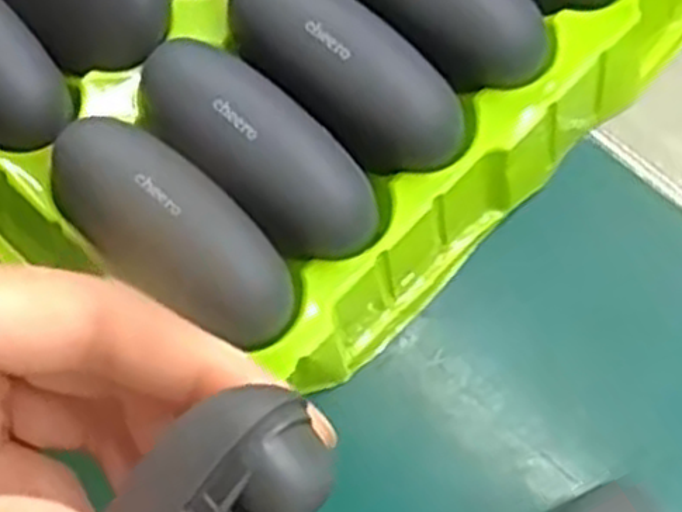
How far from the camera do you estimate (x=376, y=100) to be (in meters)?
0.23

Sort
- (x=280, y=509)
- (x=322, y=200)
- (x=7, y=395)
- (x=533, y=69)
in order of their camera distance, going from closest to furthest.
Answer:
(x=280, y=509) → (x=7, y=395) → (x=322, y=200) → (x=533, y=69)

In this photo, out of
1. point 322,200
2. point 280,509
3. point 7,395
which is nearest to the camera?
point 280,509

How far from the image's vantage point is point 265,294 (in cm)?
21.6

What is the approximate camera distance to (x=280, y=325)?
0.719 ft

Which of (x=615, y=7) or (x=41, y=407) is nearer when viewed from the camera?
(x=41, y=407)

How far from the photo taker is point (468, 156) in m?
0.24

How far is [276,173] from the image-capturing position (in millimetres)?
220

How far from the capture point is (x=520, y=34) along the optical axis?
0.797ft

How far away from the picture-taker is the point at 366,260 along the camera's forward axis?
232 mm

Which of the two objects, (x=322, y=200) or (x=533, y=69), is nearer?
(x=322, y=200)

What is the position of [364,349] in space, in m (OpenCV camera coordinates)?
(0.006, 0.024, 0.248)

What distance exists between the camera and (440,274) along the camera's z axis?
0.838 feet

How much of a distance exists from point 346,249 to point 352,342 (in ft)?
0.09

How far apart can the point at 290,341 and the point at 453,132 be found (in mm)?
64

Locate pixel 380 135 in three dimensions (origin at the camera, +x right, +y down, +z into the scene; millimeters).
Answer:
(9, -28, 236)

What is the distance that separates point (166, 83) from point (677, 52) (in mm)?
146

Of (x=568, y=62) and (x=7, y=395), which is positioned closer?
(x=7, y=395)

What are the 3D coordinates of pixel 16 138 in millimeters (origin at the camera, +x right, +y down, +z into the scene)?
(-79, -29, 236)

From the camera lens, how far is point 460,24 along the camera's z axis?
24.1 centimetres

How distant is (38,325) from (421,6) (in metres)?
0.12

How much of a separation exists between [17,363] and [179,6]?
12.2 centimetres

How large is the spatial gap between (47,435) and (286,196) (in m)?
0.07
